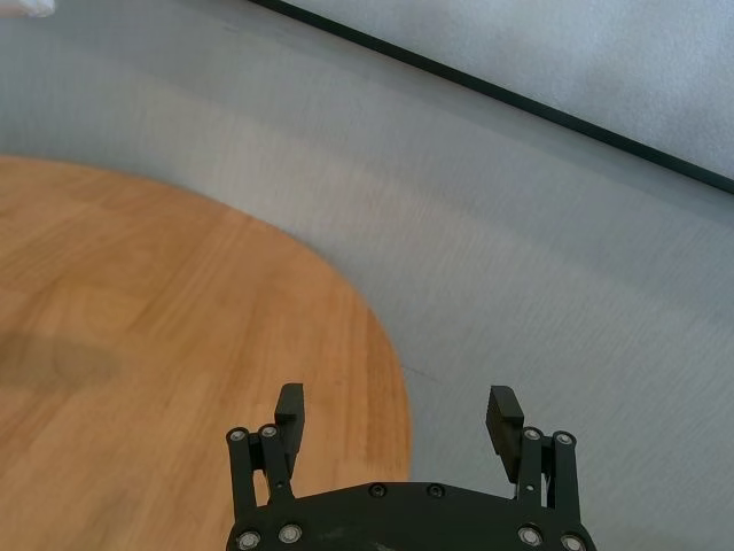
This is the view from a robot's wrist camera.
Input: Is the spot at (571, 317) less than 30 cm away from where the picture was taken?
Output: nope
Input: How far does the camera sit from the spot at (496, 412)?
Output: about 0.154 m
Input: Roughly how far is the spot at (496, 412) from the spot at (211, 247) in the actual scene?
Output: about 0.410 m
